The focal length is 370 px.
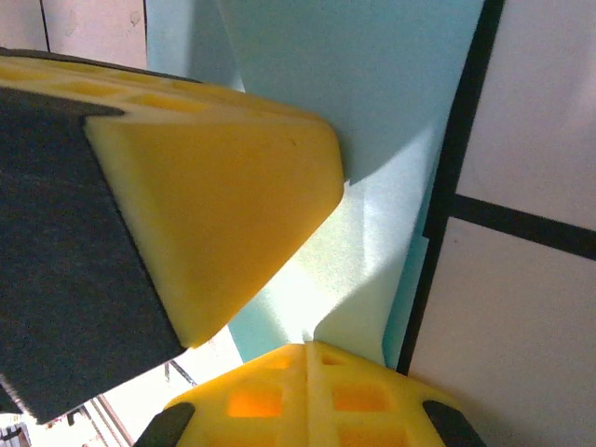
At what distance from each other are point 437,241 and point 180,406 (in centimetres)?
5.3

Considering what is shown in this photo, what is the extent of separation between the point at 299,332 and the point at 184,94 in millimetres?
62

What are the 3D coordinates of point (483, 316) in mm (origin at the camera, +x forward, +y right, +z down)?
(62, 32, 15)

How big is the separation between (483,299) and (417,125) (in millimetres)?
31

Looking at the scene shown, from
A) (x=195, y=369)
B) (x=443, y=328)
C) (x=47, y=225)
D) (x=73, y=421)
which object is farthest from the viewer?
(x=73, y=421)

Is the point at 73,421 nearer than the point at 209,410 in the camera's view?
No

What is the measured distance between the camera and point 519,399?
0.061m

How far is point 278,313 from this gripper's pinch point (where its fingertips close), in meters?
0.015

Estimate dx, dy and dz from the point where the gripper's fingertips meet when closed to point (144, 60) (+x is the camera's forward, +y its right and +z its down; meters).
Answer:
(0.025, -0.051, -0.088)

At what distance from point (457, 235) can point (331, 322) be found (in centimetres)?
3.7

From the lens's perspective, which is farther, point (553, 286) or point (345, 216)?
point (345, 216)

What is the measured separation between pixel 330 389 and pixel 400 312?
20 millimetres

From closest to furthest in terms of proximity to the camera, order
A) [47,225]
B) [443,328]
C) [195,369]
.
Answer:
[47,225] < [443,328] < [195,369]

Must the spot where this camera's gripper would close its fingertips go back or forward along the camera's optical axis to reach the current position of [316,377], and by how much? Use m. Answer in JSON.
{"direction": "back", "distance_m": 0.022}

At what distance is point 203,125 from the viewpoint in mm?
48

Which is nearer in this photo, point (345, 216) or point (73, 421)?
point (345, 216)

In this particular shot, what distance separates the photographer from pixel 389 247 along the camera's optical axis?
0.071m

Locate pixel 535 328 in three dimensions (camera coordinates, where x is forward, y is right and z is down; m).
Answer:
(0.057, 0.037, 0.016)

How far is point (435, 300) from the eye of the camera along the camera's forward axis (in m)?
0.067

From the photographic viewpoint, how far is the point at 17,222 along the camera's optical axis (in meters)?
0.045

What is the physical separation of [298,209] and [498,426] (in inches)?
2.06

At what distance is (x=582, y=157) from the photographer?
0.048 metres

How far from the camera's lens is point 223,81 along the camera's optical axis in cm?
9.4

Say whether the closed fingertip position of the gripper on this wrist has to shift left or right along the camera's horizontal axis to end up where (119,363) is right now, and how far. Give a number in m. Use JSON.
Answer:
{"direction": "left", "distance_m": 0.030}

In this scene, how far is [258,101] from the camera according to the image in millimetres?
74

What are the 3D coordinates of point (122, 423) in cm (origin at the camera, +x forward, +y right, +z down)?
(23.6, -11.4, 12.7)

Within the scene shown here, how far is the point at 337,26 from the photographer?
67 mm
